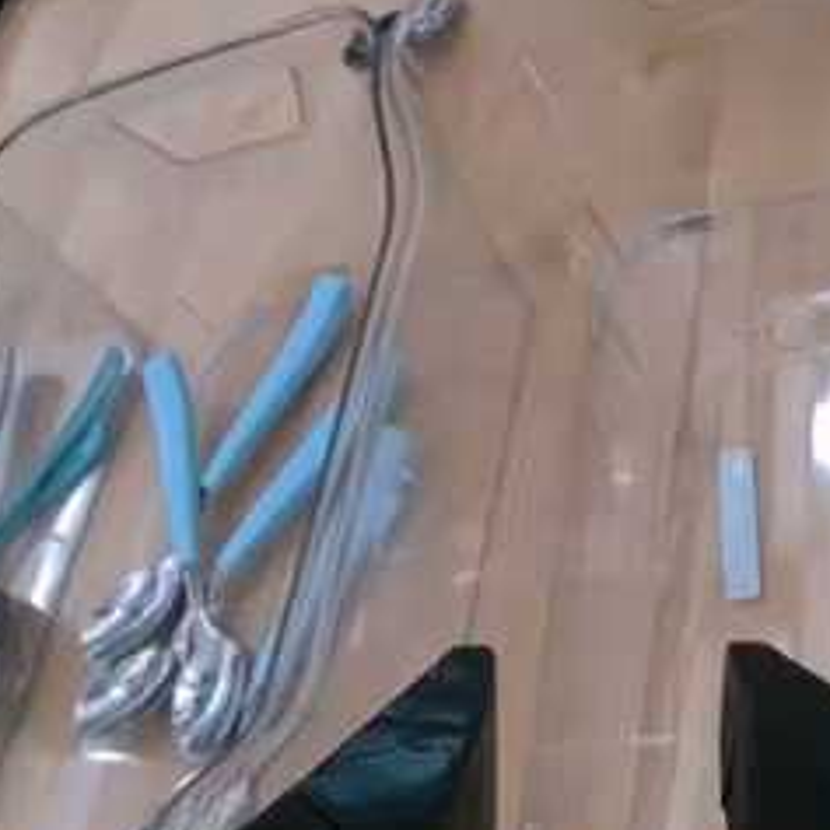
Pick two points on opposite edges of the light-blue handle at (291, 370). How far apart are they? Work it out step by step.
Physical span ~ 9.0 cm
Edge pixels: (219, 492), (346, 278)
Span in pixels = sqrt((346 - 219)**2 + (492 - 278)**2) = 249 px
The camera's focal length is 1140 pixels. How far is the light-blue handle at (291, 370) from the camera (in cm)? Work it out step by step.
Distance = focal length * physical span / span in pixels = 1140 * 9.0 / 249 = 41.2 cm
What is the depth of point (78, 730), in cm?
38.7
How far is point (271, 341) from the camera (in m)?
0.434
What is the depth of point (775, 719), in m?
0.087
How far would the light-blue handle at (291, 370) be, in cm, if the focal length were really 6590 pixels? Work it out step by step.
Distance = focal length * physical span / span in pixels = 6590 * 9.0 / 249 = 238.2 cm
